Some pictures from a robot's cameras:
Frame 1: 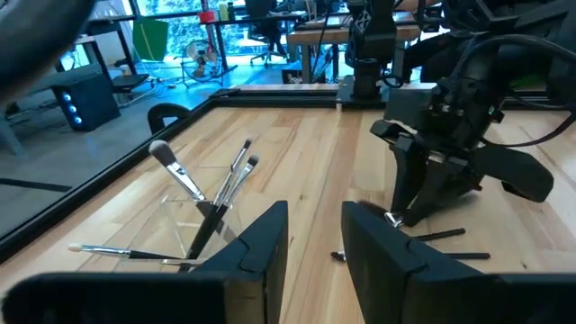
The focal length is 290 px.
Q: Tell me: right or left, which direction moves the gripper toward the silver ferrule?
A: left
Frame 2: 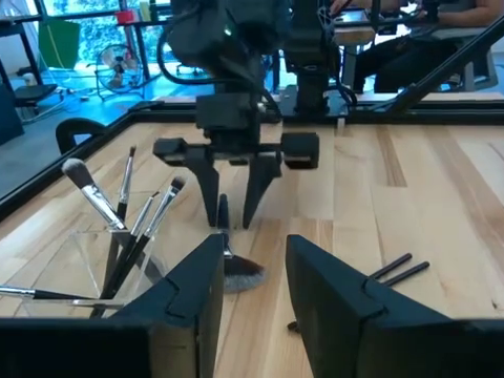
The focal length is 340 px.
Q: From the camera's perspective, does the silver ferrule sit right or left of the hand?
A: left
